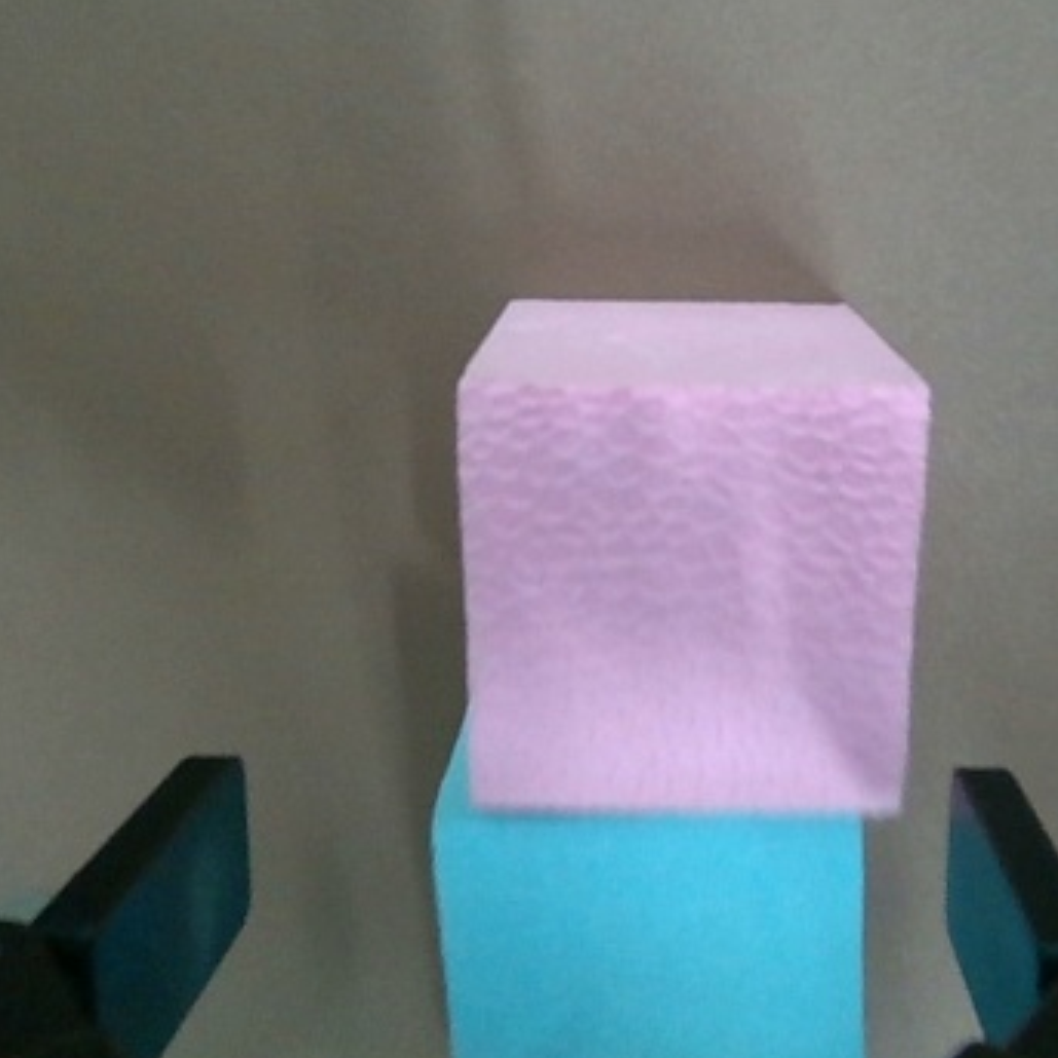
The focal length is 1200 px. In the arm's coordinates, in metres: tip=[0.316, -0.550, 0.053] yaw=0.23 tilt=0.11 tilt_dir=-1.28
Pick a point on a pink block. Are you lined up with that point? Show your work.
Pink block: pixel (689, 473)
Where the gripper would land: (600, 829)
Error right in the image ≈ 0.013 m
Error up in the image ≈ 0.052 m
Image right, in the arm's axes = (cos(yaw), sin(yaw)) = (cos(0.23), sin(0.23)) = (0.974, 0.228)
Image up, in the arm's axes = (-sin(yaw), cos(yaw)) = (-0.228, 0.974)
Move = error right × image right + error up × image up = 0.013 × (0.974, 0.228) + 0.052 × (-0.228, 0.974) = (0.001, 0.054) m
Target = tip + move = (0.316, -0.550) + (0.001, 0.054) = (0.317, -0.496) m
Length of the move = √(0.001² + 0.054²) = 0.054 m
Lined up (within 0.02 m)? 0.054 ≥ 0.02, so no
